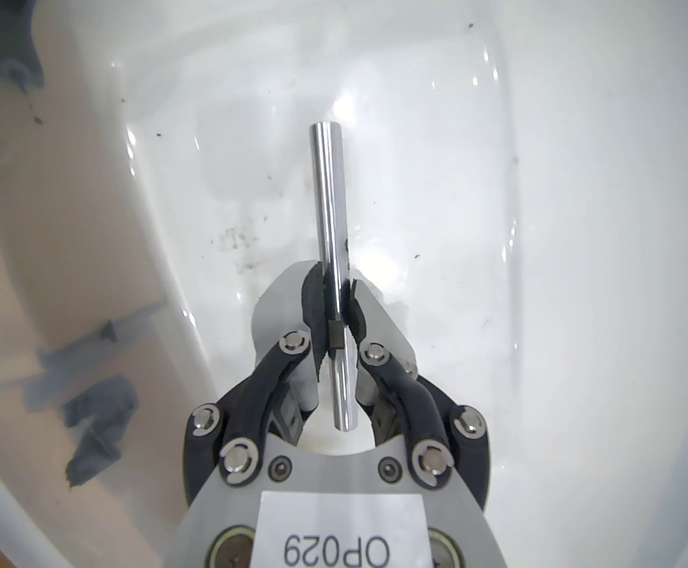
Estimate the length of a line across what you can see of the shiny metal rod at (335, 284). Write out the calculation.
Real size ≈ 14.6 cm
Opposite edges: (324, 121), (345, 431)
Apparent size = sqrt((345 - 324)^2 + (431 - 121)^2) = 311 px
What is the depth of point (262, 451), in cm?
6.2
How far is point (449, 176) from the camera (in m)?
0.119
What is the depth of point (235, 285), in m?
0.134
